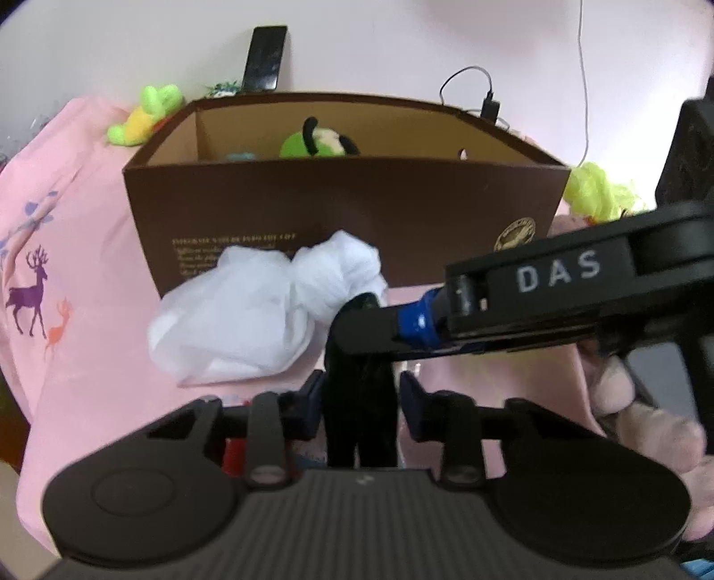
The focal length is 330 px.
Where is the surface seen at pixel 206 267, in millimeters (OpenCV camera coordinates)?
(-102, -19, 193)

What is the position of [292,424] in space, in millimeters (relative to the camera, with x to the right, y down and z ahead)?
(-23, 39, 95)

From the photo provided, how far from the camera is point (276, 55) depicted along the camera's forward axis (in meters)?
0.522

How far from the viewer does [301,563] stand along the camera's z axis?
0.121 feet

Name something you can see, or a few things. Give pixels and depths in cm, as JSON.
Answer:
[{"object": "bedsheet", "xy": [89, 267], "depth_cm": 23.5}, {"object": "white cloth", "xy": [263, 307], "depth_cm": 16.3}, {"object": "brown box", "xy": [339, 215], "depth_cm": 18.9}]

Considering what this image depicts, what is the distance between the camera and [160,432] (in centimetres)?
7.3

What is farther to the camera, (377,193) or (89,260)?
(89,260)

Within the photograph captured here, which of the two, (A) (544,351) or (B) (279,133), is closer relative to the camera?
(A) (544,351)

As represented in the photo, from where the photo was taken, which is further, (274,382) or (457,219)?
(457,219)

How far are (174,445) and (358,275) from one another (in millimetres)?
137

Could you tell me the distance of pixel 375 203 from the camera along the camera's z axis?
189mm

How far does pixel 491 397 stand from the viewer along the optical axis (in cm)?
19.0

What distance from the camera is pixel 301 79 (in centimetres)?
61.1

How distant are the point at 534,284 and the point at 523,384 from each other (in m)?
0.156

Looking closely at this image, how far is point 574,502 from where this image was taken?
44mm

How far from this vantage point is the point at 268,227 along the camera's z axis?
0.600ft

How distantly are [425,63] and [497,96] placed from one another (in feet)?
0.695

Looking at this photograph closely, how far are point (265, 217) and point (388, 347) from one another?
0.350 feet
